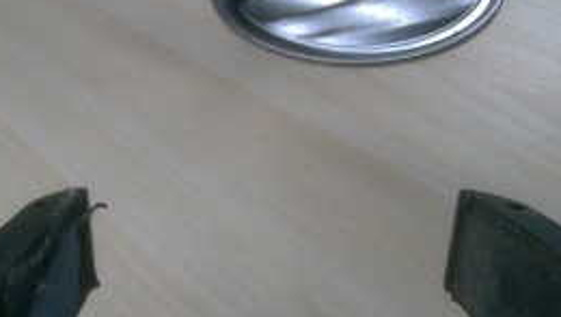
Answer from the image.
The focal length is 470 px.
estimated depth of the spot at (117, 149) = 18.4 centimetres
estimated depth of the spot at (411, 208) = 16.7 centimetres
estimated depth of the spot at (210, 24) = 23.4 centimetres
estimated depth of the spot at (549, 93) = 20.0 centimetres
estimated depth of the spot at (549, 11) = 23.2 centimetres
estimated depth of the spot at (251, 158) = 18.1 centimetres
